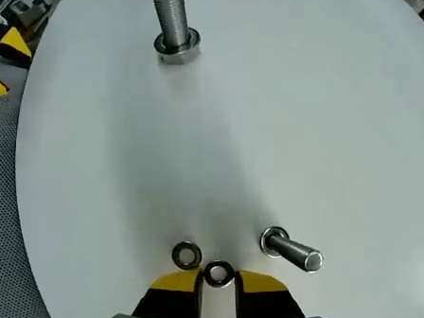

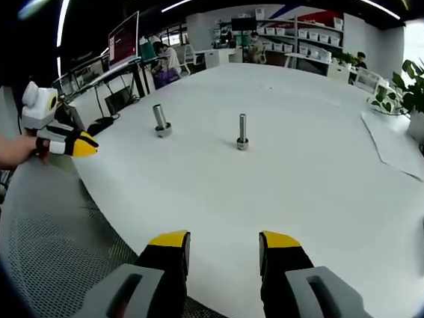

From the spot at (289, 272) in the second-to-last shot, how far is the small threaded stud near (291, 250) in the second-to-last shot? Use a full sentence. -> As the crow flies, the spot at (289, 272) in the second-to-last shot to the small threaded stud near (291, 250) in the second-to-last shot is 2.1 inches.
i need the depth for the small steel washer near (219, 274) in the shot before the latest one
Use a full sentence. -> The camera is separated from the small steel washer near (219, 274) in the shot before the latest one by 4.5 inches.
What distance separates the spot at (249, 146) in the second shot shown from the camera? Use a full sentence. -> From where the picture was taken, the spot at (249, 146) in the second shot shown is about 10.3 inches away.
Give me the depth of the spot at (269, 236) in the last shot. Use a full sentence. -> The spot at (269, 236) in the last shot has a depth from the camera of 3.6 inches.
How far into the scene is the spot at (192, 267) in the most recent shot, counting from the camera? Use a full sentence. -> The estimated depth of the spot at (192, 267) in the most recent shot from the camera is 5.2 inches.
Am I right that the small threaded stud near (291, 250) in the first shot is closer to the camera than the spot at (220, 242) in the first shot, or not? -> yes
